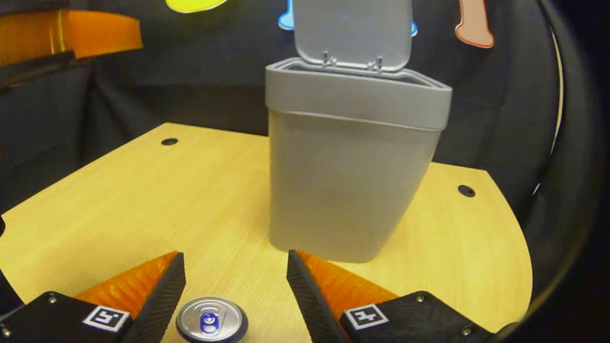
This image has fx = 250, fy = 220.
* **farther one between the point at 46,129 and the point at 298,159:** point at 46,129
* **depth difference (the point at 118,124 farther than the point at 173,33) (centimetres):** 18
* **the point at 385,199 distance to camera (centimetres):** 27
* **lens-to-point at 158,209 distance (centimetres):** 37
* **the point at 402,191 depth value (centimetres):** 26
